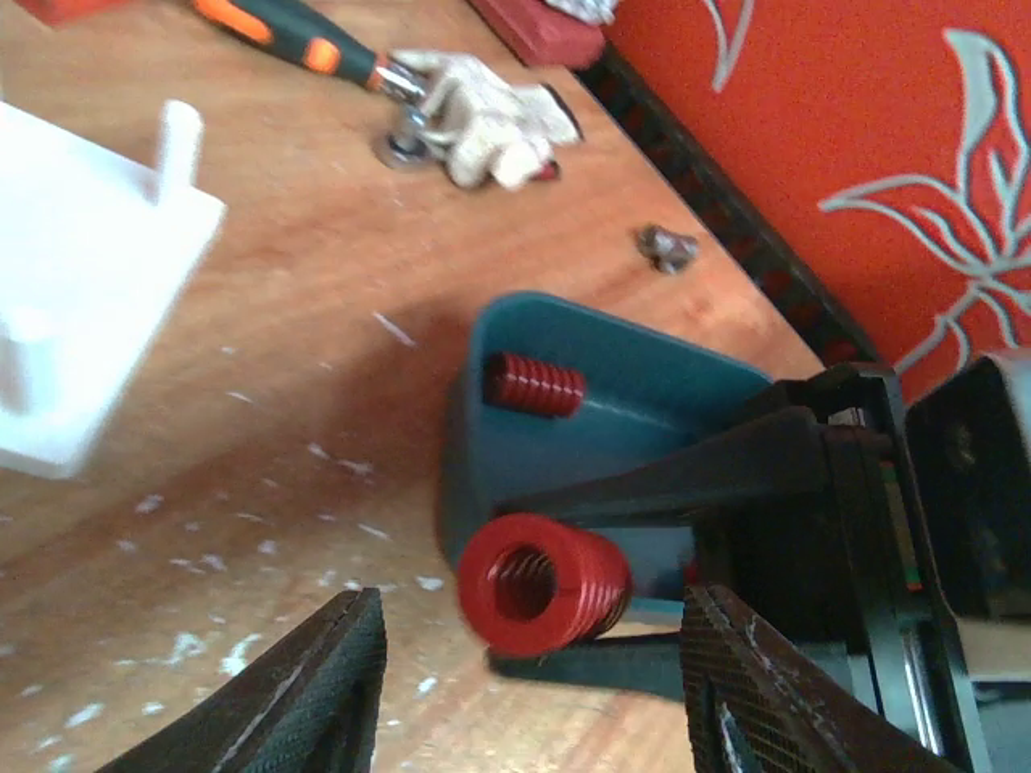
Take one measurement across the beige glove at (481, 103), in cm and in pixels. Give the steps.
Real span: about 11.3 cm
Edges: (445, 53), (533, 176)
Apparent span = sqrt((533 - 445)^2 + (176 - 53)^2) = 151 px
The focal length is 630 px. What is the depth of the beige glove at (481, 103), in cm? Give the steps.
Depth = focal length * real span / apparent span = 630 * 11.3 / 151 = 47.1 cm
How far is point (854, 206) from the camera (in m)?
0.613
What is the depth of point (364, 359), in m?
0.340
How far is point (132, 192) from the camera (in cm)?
29.9
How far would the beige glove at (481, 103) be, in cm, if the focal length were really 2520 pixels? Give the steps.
Depth = focal length * real span / apparent span = 2520 * 11.3 / 151 = 188.6 cm
